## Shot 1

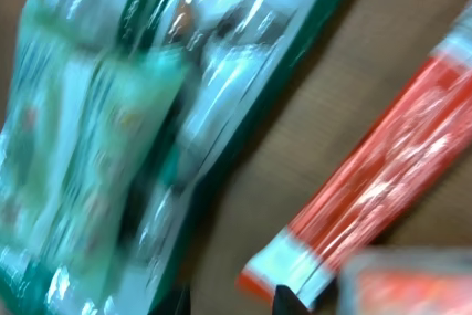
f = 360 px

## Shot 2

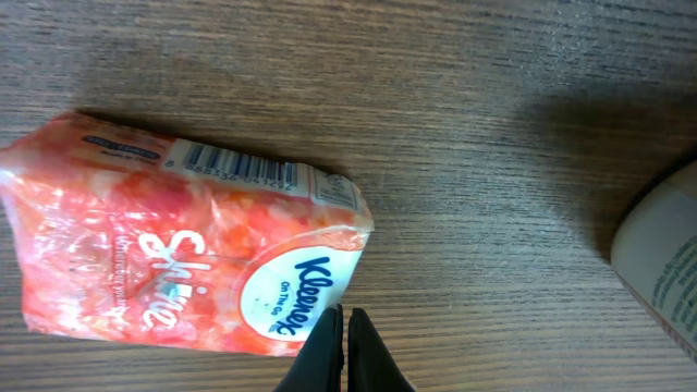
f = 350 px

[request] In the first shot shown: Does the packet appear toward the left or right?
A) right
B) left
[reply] A) right
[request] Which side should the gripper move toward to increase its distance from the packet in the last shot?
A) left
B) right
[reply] B) right
